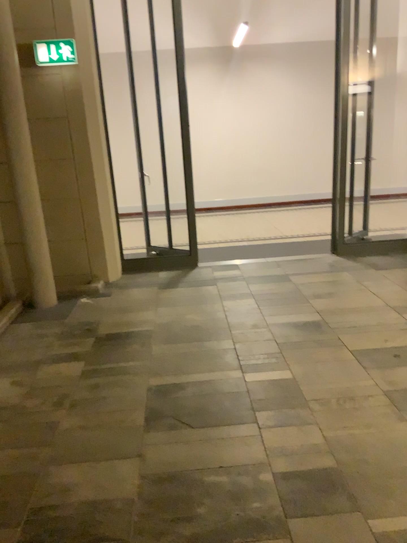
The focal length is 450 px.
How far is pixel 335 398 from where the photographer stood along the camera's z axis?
8.21ft

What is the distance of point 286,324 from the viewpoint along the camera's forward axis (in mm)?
3480

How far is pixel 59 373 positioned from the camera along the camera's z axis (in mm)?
2961

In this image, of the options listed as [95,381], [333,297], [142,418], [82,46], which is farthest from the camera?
[82,46]

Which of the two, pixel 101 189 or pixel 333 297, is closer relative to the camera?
pixel 333 297

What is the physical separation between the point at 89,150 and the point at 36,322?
69.7 inches

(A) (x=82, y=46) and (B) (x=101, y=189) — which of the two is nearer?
(A) (x=82, y=46)

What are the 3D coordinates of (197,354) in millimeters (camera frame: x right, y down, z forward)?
(-38, 615, 3127)

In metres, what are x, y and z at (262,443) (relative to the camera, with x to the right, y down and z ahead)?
(0.29, 0.86, 2.19)

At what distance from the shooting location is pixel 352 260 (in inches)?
193

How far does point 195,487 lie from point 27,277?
3.29m

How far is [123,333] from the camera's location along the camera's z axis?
11.5 ft

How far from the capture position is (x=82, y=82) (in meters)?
4.28

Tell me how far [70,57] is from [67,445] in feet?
11.3

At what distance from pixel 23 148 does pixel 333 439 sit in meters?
3.34

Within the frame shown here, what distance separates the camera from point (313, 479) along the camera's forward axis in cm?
195

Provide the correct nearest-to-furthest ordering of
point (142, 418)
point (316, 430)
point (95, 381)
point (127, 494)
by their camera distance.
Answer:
point (127, 494)
point (316, 430)
point (142, 418)
point (95, 381)

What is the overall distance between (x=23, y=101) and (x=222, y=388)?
10.8 feet

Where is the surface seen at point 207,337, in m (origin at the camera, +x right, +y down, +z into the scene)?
(0.04, 0.54, 3.37)

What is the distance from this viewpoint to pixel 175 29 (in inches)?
178

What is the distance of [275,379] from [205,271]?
88.3 inches

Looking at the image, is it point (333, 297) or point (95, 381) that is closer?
point (95, 381)

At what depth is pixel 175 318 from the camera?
12.3 ft
